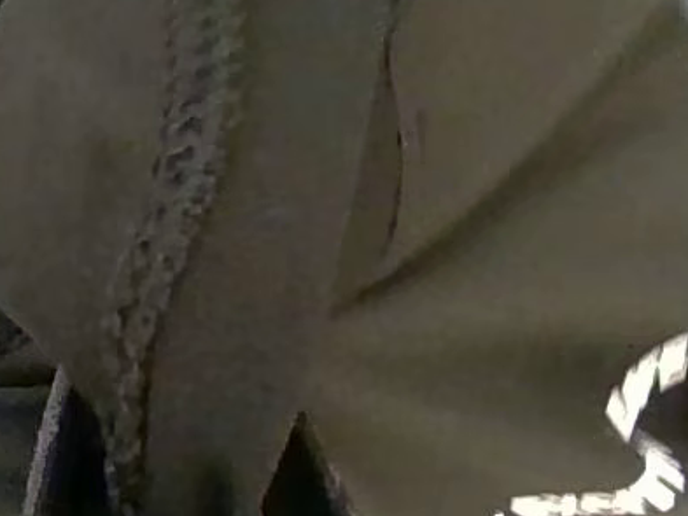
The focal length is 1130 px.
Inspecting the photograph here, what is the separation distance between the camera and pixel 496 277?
0.668ft

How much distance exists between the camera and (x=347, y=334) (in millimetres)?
191

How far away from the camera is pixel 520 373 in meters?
0.207

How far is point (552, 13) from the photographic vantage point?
0.678 feet

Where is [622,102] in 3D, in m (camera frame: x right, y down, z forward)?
(0.046, -0.026, 0.218)

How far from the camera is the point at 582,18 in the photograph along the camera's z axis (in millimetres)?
210

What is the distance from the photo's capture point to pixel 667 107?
0.223 metres

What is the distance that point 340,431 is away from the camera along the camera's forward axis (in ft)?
0.631

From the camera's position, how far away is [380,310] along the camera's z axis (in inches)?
7.61

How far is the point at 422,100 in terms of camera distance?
0.631 feet

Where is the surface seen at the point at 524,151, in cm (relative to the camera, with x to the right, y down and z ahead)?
(2.8, -1.7, 20.5)
